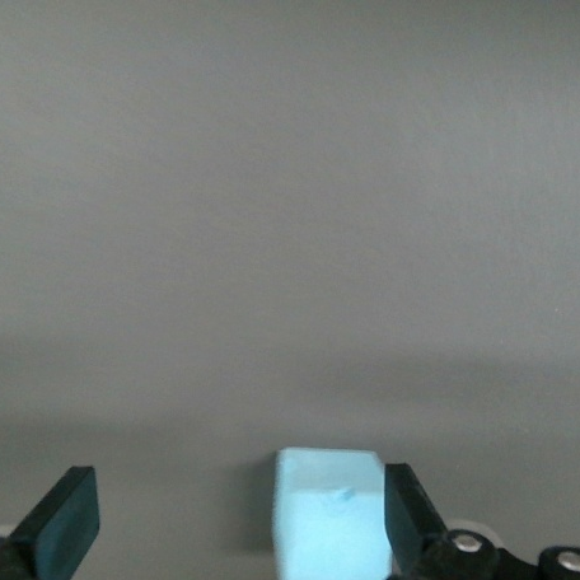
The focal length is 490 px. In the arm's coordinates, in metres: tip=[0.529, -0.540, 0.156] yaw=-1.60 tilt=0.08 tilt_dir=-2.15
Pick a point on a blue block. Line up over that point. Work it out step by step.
Blue block: pixel (333, 550)
Spot straight below the gripper: (242, 375)
Offset right in the picture ≈ 0.050 m
Offset up in the picture ≈ -0.089 m
Picture right, in the arm's axes = (cos(yaw), sin(yaw)) = (cos(-1.60), sin(-1.60)) = (-0.029, -1.000)
Picture up, in the arm's axes = (-sin(yaw), cos(yaw)) = (1.000, -0.029)
Move = offset right * picture right + offset up * picture up = 0.050 * (-0.029, -1.000) + (-0.089) * (1.000, -0.029) = (-0.090, -0.047) m
Goal = tip + move = (0.529, -0.540) + (-0.090, -0.047) = (0.439, -0.587) m
Length of the move = sqrt((-0.090)^2 + (-0.047)^2) = 0.102 m
Lined up before the move (within 0.02 m)? 0.102 >= 0.02, so no
